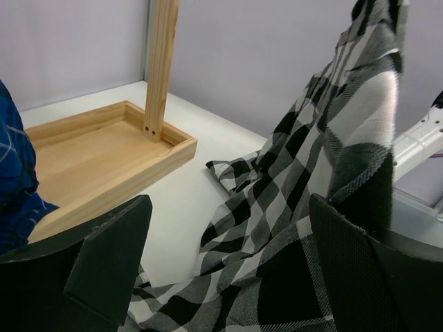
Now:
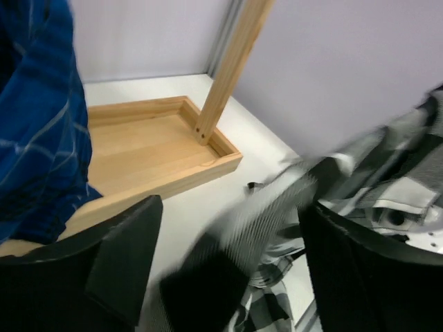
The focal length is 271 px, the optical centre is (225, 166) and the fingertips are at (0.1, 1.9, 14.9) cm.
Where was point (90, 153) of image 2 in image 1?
[33, 154]
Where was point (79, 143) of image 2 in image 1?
[17, 143]
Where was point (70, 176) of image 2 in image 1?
[16, 175]
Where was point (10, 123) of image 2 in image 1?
out of view
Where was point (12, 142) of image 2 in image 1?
out of view
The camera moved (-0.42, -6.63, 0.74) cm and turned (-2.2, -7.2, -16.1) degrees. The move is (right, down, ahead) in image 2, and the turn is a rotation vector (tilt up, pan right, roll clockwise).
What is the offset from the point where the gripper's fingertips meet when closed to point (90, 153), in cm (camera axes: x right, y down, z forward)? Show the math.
In image 1: (33, 154)
Lens distortion: small
Without the rotation = (33, 154) rotated by (2.2, 7.2, 16.1) degrees = (90, 100)
Parallax in y = 100 - 153 = -53 px
Pixels from centre = 100 - 166 = -66 px
Depth = (focal length × move down - pixels from centre × move ahead) / parallax = (271 × (-6.63) - (-66) × 0.74) / (-53) = (-1796.73 - (-48.84)) / (-53) = -1747.89 / (-53) = 33.0 cm
Right of the camera = (x - centre x) × depth / focal length = (90 - 225) × 33.0 / 271 = -16.4 cm
Down from the camera = (y - centre y) × depth / focal length = (153 - 166) × 33.0 / 271 = -1.6 cm
Offset = (right, down, depth) - fingertips = (-16.4, -1.6, 33.0) - (0.1, 1.9, 14.9) = (-16.5, -3.5, 18.1) cm
Would closing now pinch that exact spot? no
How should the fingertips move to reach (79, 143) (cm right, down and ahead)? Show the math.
In image 1: (17, 143)
Lens distortion: small
Without the rotation = (17, 143) rotated by (2.2, 7.2, 16.1) degrees = (79, 87)
Parallax in y = 87 - 143 = -56 px
Pixels from centre = 87 - 166 = -79 px
Depth = (focal length × move down - pixels from centre × move ahead) / parallax = (271 × (-6.63) - (-79) × 0.74) / (-56) = (-1796.73 - (-58.46)) / (-56) = -1738.27 / (-56) = 31.0 cm
Right of the camera ≈ -16.8 cm
Down from the camera ≈ -2.7 cm
Offset = (right, down, depth) - fingertips = (-16.8, -2.7, 31.0) - (0.1, 1.9, 14.9) = (-16.9, -4.6, 16.1) cm
Would closing now pinch that exact spot? no
